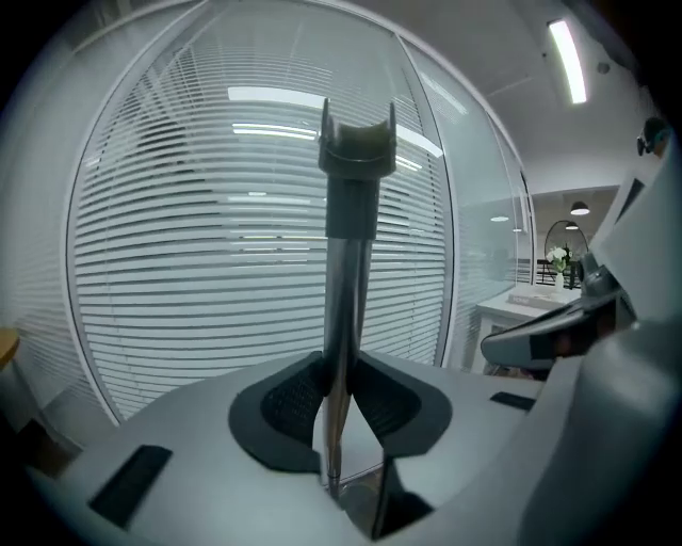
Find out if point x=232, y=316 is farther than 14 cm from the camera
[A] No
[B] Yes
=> B
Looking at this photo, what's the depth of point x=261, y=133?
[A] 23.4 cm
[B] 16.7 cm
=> A
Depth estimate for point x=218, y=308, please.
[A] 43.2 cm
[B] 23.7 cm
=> B
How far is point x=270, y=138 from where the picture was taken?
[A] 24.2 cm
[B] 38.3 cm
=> A
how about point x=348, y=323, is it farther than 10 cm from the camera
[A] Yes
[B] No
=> B
